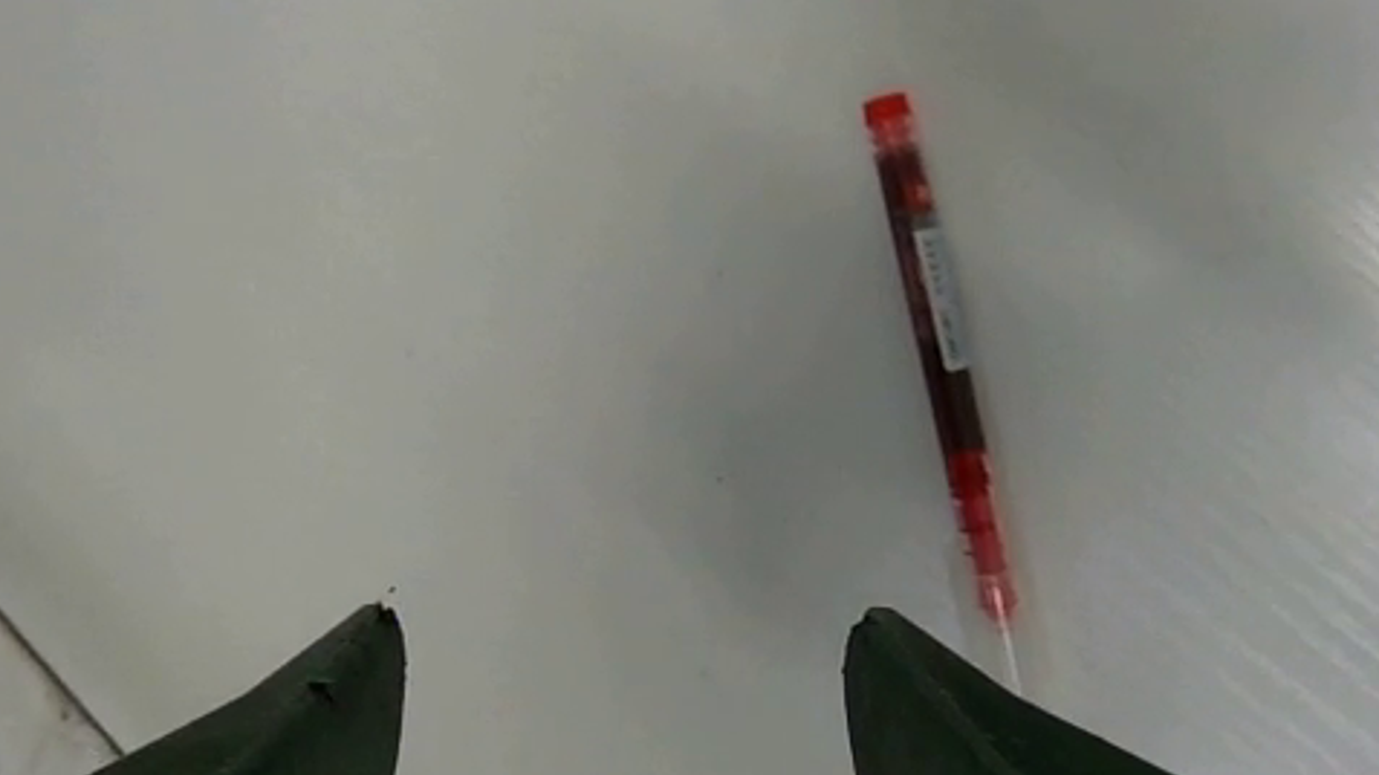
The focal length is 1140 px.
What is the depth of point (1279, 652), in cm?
22.5
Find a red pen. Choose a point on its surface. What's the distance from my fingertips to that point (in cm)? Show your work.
Where the fingertips would meet: pixel (624, 634), depth ≈ 14.9 cm
Red pen: pixel (923, 253), depth ≈ 23.6 cm
Forward = object depth - fingertip depth = 23.6 - 14.9 = 8.7 cm
Right of the fingertips ≈ 6.0 cm
Down from the fingertips ≈ -6.6 cm
Distance = √(forward² + right² + down²) = √(8.7² + 6.0² + (-6.6)²) = 12.5 cm
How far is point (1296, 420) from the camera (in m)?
0.214
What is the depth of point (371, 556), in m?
0.333
